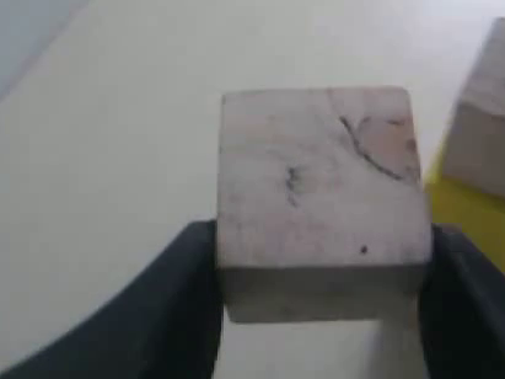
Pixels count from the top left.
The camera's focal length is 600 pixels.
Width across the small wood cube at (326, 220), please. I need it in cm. 3.8 cm
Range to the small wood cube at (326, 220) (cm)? 10.8 cm
